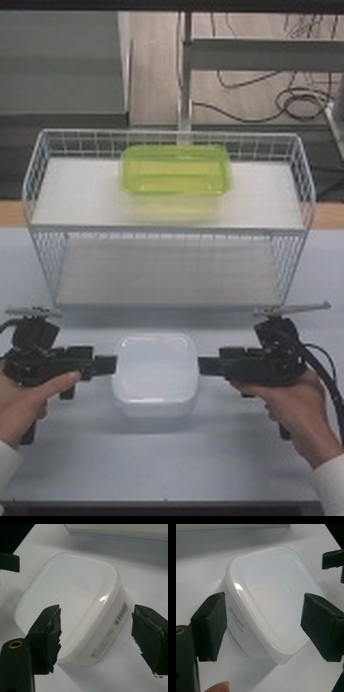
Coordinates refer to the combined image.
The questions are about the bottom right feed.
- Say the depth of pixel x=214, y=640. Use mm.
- 84 millimeters
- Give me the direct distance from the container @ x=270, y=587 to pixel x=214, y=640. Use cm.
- 9.4 centimeters
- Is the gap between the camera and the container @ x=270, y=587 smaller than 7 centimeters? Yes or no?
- no
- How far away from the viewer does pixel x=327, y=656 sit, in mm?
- 86 millimeters
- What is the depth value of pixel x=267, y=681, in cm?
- 18.8 centimeters
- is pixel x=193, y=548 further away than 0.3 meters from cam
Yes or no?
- no
